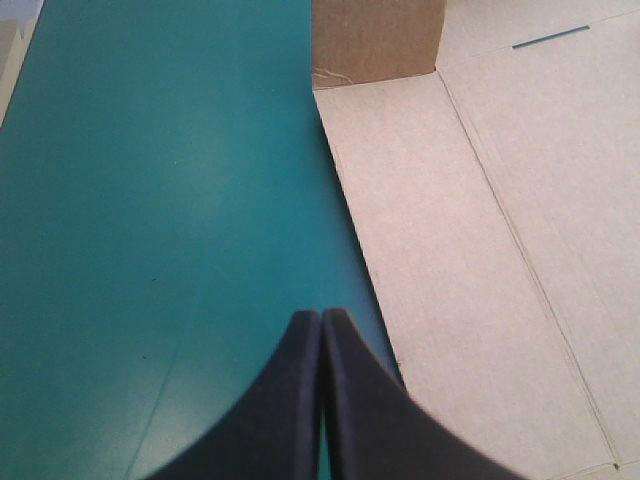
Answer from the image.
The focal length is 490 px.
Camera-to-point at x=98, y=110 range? 13.9 in
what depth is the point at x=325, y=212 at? 12.2 in
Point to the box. x=480, y=230
